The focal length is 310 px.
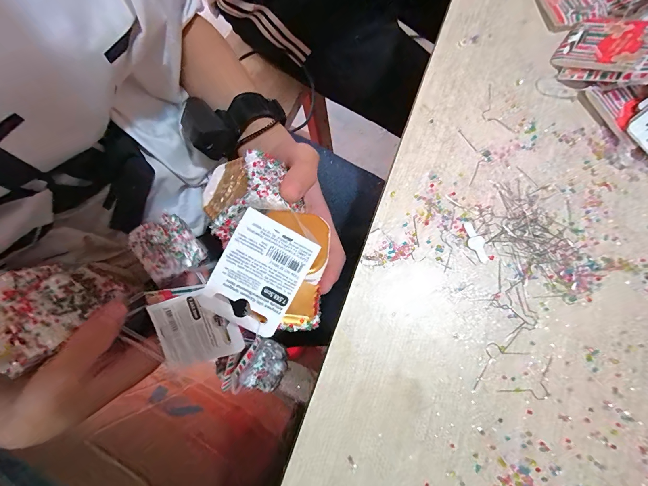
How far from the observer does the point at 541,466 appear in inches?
7.40

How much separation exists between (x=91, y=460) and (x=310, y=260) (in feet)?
1.067

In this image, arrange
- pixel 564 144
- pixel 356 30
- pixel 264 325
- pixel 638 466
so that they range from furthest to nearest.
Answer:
pixel 356 30, pixel 564 144, pixel 638 466, pixel 264 325

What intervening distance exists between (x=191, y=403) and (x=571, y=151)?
1.882ft

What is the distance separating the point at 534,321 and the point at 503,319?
0.021 m

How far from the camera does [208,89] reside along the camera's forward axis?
1.102 feet

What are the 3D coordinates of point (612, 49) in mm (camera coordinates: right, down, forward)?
(217, -146, 230)

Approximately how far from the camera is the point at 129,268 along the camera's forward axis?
0.981ft

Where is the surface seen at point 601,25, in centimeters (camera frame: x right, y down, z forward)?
(21.9, -17.1, 24.1)

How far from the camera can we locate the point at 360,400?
195 millimetres

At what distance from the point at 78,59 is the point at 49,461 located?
0.334 meters

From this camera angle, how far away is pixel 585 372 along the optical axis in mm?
201

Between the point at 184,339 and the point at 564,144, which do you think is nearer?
the point at 184,339

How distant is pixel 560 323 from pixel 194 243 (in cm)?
27.8

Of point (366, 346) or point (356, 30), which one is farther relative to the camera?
point (356, 30)

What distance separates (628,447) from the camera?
19.1 cm

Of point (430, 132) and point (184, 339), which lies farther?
point (430, 132)

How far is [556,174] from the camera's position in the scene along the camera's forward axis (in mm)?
229

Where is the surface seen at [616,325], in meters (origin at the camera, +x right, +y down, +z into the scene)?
(0.199, 0.056, 0.208)

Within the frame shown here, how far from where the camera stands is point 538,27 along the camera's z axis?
10.15 inches

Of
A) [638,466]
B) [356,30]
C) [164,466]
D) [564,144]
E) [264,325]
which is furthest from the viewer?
[356,30]

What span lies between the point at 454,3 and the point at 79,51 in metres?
0.283

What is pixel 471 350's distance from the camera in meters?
0.203
